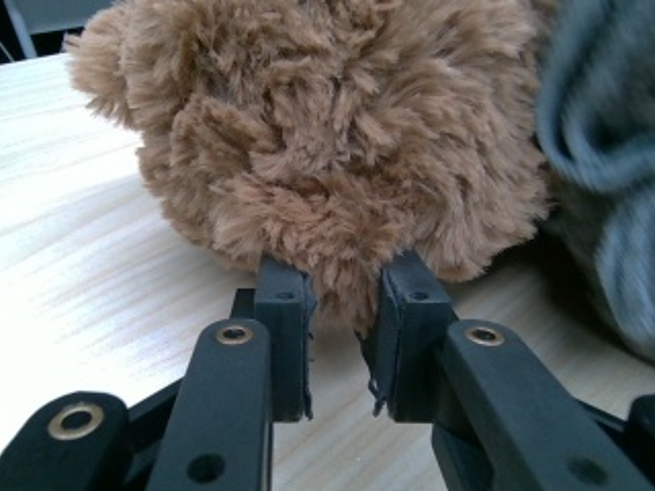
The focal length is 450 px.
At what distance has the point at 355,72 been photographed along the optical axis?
0.09 metres

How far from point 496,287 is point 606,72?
0.273ft

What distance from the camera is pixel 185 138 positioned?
0.09 m

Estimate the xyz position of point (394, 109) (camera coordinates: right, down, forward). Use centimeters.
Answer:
(1.3, -2.8, 9.2)

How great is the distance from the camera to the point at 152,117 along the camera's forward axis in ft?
0.32

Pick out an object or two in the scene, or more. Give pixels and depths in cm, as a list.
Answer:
- bear (322,131): 9.2 cm
- grey cloth (639,193): 12.0 cm

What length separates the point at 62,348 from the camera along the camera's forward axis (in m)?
0.14

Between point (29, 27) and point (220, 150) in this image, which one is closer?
point (220, 150)

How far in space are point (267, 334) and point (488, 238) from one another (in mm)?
60

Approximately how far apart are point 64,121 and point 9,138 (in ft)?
0.10

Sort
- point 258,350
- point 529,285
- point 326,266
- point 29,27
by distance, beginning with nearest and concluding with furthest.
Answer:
point 258,350, point 326,266, point 529,285, point 29,27

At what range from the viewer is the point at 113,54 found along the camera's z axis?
10.0cm

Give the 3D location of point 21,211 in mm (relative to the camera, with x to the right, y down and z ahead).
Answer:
(-141, -16, 193)

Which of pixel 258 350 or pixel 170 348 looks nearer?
pixel 258 350

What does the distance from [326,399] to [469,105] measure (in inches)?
3.59

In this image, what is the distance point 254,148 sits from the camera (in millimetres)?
93

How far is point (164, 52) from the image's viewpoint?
0.09 m

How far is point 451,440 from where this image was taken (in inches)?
2.82
